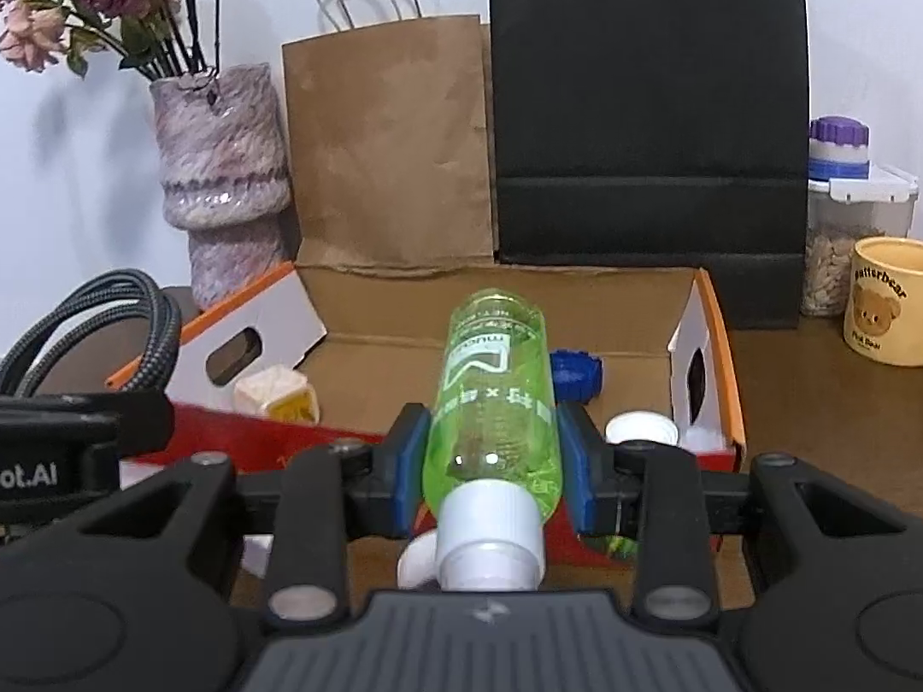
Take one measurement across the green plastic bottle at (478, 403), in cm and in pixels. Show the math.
True size ≈ 2.6 cm
Edge pixels: (435, 403), (553, 405)
Apparent size = sqrt((553 - 435)^2 + (405 - 403)^2) = 118 px
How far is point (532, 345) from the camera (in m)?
0.16
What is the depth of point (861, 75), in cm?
52.8
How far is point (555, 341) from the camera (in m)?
0.48
